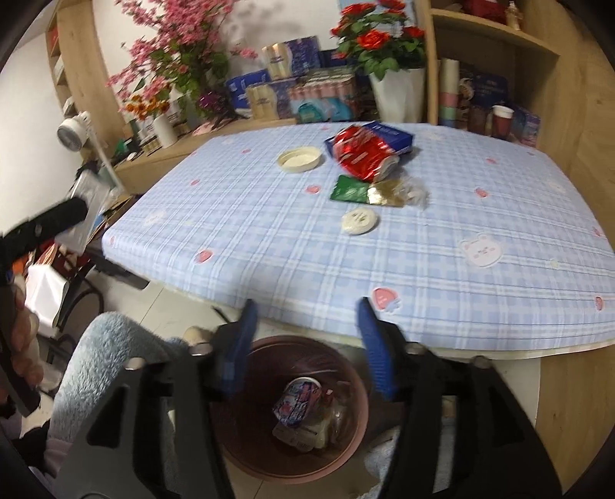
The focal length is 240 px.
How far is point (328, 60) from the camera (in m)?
0.70
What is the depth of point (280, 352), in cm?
41.6
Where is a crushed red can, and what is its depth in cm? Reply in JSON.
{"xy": [361, 152], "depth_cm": 36.4}
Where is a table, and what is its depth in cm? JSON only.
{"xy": [269, 237], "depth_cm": 33.3}
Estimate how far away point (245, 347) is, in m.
0.09
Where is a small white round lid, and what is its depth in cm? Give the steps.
Pixel: (359, 222)
Edge pixels: (341, 221), (379, 221)
Size in pixels = 379 - 341 = 38 px
True size ≈ 5.0 cm
Depth = focal length × true size / size in pixels = 240 × 5.0 / 38 = 31.6 cm
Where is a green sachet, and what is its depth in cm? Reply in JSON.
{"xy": [348, 189], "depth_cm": 35.2}
